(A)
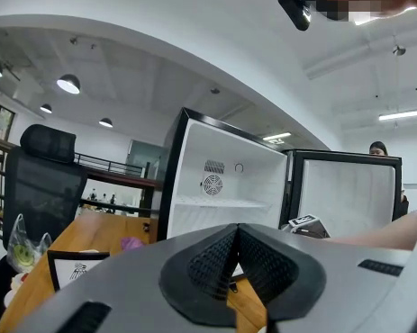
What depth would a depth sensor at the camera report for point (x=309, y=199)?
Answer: 0.362m
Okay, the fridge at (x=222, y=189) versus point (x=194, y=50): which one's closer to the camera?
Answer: the fridge at (x=222, y=189)
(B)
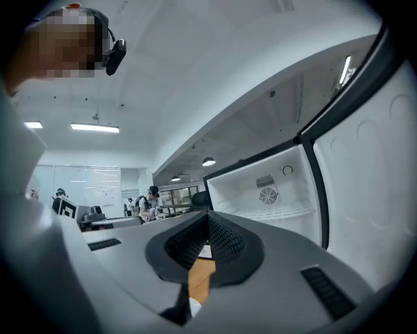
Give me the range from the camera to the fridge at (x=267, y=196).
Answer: 0.427m
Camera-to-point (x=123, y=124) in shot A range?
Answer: 4.216m
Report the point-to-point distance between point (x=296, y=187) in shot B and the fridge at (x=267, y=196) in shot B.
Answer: 0.144m
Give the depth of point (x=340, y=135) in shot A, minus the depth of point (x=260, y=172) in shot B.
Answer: 2.336m
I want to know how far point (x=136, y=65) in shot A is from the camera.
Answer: 2.258m
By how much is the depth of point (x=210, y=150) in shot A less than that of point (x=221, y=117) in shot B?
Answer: 0.889m
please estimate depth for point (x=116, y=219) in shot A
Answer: 0.701m
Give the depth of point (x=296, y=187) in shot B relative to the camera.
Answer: 0.342m
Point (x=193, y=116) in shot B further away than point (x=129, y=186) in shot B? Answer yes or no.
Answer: no
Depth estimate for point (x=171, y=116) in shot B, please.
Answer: 2.415m
